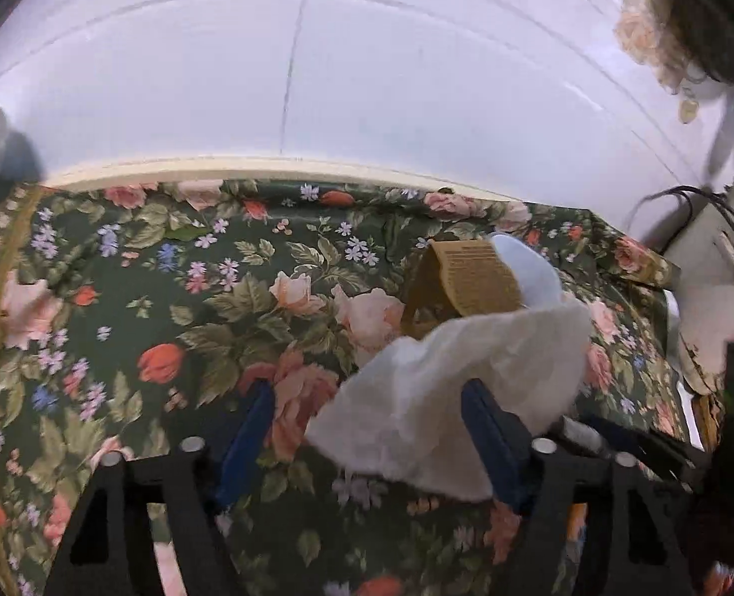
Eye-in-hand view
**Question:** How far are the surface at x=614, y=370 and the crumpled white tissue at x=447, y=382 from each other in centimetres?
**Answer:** About 23.1 cm.

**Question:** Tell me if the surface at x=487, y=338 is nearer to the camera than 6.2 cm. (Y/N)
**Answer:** N

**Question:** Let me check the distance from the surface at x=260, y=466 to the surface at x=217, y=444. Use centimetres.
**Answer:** ~7.0 cm

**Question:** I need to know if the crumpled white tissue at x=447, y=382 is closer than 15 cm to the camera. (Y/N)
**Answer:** Y

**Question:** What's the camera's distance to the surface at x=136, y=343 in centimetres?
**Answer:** Roughly 13.8 cm from the viewpoint.

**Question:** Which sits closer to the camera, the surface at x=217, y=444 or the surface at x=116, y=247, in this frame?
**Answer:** The surface at x=217, y=444, by the look of it.

